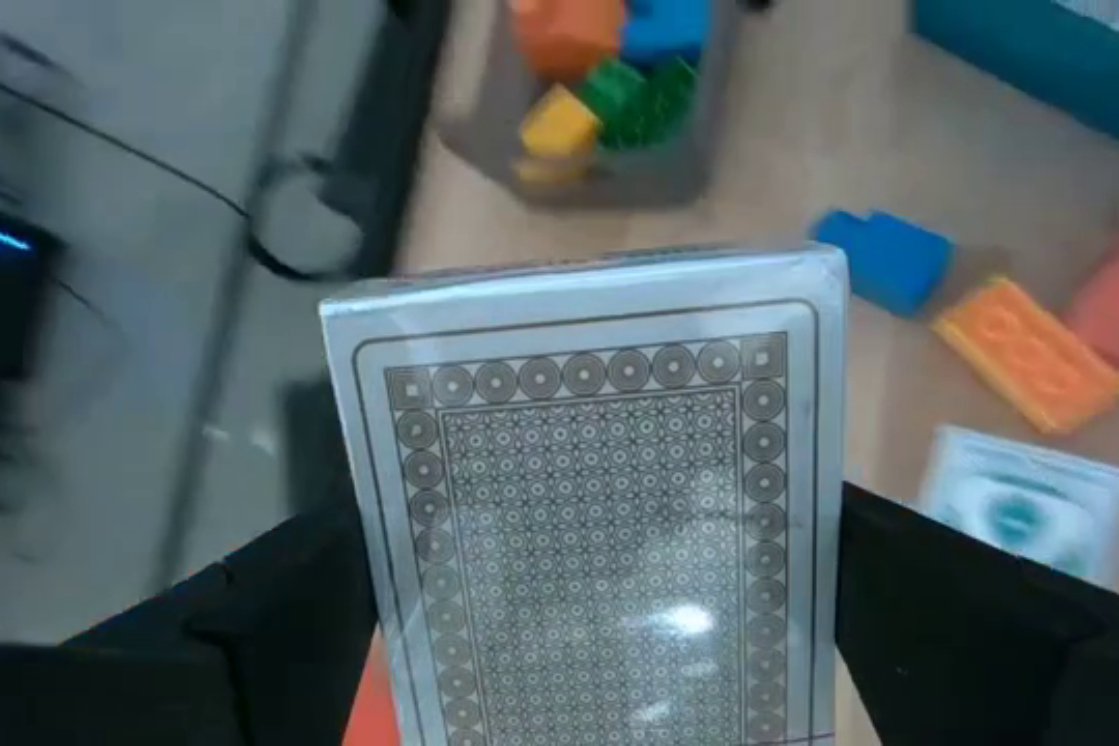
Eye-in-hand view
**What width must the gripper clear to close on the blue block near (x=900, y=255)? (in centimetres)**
3.9 centimetres.

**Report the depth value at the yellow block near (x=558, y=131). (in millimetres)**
382 millimetres.

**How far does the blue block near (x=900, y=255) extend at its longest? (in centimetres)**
5.9 centimetres.

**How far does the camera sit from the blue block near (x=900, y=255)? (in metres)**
0.300 metres.

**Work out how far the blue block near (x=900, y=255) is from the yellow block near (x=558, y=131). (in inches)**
7.5 inches.

